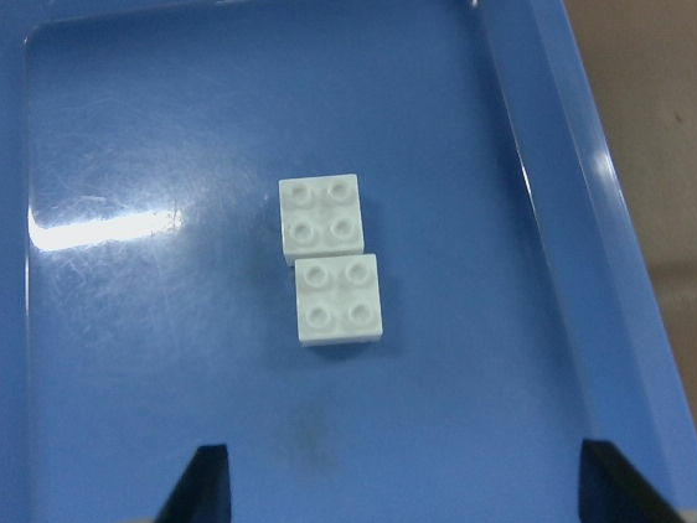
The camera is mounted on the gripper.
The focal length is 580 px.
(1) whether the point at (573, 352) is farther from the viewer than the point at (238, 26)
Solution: Nope
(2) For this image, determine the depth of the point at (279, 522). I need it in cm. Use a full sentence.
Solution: The z-distance from the camera to the point at (279, 522) is 22.1 centimeters.
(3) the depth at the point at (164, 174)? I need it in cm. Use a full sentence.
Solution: The camera depth at the point at (164, 174) is 25.6 centimeters.
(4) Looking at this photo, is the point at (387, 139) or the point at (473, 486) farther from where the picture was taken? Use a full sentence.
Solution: As for the point at (387, 139) and the point at (473, 486), the farther away is the point at (387, 139).
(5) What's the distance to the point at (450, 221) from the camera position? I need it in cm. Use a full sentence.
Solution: The point at (450, 221) has a depth from the camera of 25.0 centimeters.
